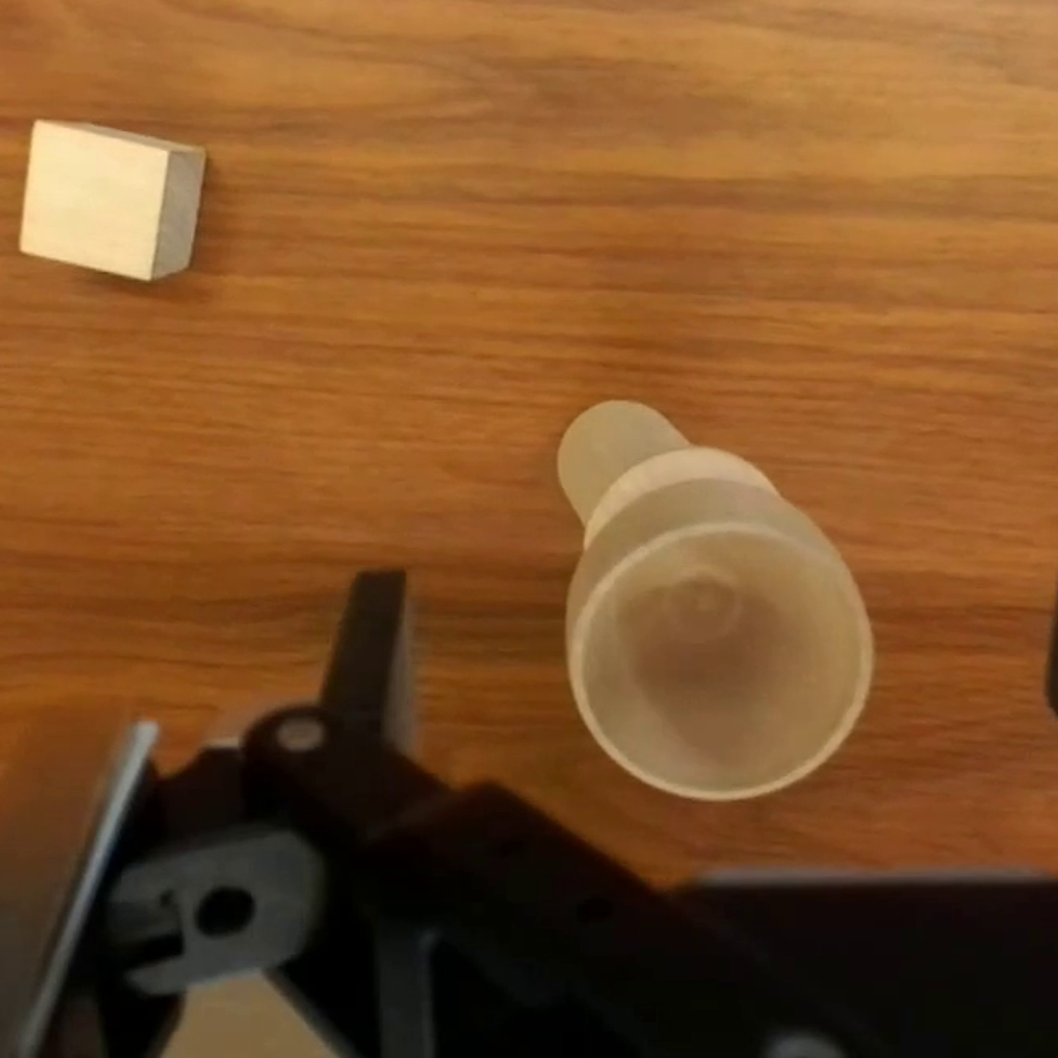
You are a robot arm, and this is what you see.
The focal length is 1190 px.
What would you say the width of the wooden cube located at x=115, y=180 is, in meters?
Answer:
Somewhere near 0.037 meters.
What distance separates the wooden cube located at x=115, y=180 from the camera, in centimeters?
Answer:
Maybe 26.3 centimeters.
